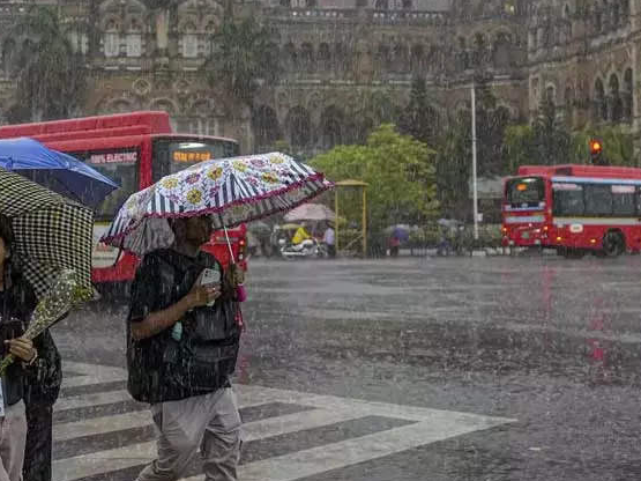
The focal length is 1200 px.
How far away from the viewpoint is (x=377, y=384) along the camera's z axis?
1097 cm

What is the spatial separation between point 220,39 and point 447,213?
1683 centimetres

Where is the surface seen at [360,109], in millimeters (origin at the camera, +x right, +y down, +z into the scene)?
(2439, -7973, 72854)

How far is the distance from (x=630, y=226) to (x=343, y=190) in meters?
12.8

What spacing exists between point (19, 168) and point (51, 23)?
62.3m

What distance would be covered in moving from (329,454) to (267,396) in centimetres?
242

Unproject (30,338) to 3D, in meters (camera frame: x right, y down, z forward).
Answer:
(-1.06, 0.36, 4.38)

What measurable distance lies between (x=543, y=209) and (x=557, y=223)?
64cm

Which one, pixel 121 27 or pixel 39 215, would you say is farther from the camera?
pixel 121 27

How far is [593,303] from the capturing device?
19.8m

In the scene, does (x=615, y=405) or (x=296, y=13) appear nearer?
(x=615, y=405)

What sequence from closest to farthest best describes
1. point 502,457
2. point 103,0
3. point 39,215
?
1. point 39,215
2. point 502,457
3. point 103,0

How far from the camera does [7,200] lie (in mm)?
4476

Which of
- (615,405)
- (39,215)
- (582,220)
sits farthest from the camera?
(582,220)

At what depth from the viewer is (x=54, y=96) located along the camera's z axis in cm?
6586

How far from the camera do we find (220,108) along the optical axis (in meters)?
69.0

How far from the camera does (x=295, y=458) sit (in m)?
7.81

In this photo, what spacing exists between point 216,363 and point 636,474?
10.7 ft

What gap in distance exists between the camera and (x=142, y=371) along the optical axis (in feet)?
17.4

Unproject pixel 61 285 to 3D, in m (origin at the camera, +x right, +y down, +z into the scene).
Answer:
(-0.98, 0.17, 4.51)

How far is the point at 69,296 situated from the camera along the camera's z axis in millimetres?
4513

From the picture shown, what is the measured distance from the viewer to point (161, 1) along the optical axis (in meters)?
69.5

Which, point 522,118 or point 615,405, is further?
point 522,118
